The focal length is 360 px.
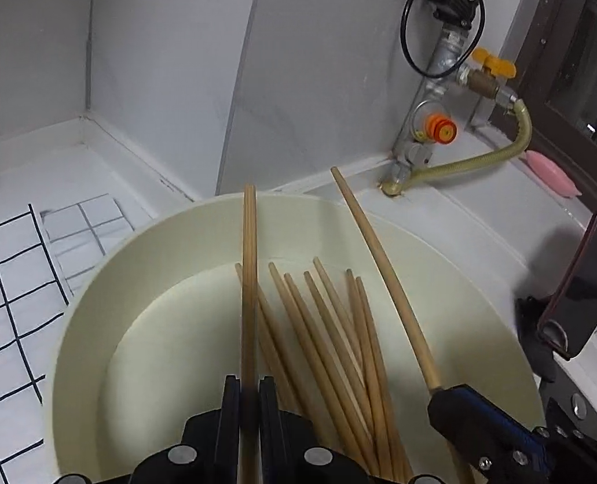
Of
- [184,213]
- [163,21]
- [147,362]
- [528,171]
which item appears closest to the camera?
[147,362]

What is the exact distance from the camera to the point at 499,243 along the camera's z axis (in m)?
0.428

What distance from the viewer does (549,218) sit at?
0.380 metres

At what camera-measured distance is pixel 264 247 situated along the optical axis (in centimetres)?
27.0

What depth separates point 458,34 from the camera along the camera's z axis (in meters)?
0.332

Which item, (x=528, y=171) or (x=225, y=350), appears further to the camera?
(x=528, y=171)

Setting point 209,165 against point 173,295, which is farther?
point 209,165

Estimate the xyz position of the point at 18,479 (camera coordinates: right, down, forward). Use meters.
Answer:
(-0.158, 0.132, 0.121)

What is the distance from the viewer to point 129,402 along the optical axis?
166 millimetres

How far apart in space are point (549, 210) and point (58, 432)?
51.9 cm

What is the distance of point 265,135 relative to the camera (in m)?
0.274

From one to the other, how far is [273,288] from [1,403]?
21.1 cm

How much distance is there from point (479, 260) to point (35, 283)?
0.511m

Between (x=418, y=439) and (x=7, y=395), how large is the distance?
0.277 metres

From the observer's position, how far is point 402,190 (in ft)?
1.610

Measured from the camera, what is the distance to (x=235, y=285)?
0.823 ft

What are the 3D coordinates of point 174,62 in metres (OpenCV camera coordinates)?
(-0.093, -0.149, 0.249)

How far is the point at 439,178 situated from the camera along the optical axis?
1.542ft

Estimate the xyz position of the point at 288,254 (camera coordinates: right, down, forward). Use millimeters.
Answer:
(-8, 10, 282)

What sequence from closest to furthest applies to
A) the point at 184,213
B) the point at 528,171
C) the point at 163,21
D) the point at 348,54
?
the point at 184,213, the point at 163,21, the point at 348,54, the point at 528,171

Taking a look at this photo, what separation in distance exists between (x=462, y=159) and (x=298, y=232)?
25.7cm

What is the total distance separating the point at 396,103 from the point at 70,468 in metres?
0.461

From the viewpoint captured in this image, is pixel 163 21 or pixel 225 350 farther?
pixel 163 21
